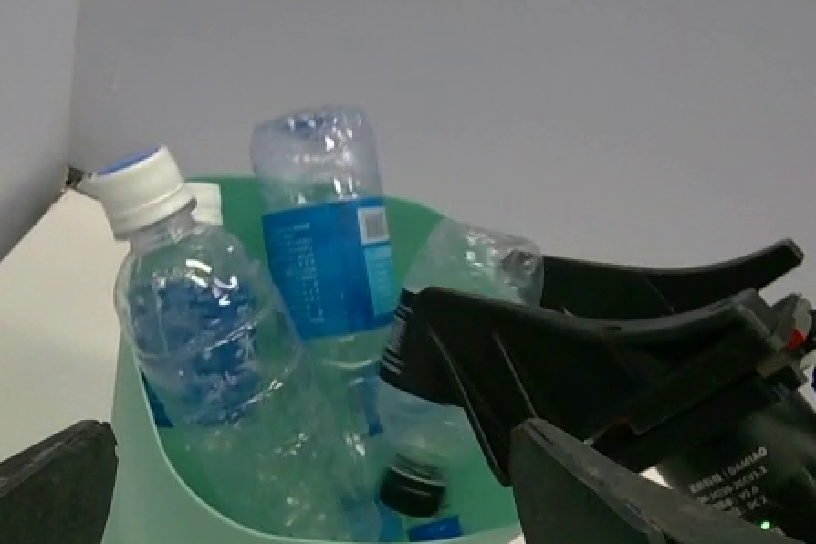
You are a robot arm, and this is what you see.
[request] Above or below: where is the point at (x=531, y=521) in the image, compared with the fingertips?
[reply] below
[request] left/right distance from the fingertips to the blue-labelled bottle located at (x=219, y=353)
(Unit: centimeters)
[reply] left 4
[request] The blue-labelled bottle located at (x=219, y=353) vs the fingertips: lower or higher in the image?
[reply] higher
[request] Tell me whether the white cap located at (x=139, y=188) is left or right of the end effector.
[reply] left
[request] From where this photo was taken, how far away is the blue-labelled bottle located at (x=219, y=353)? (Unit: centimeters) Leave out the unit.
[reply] 29
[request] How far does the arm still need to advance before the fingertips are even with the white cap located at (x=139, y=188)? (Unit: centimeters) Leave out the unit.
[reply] 12
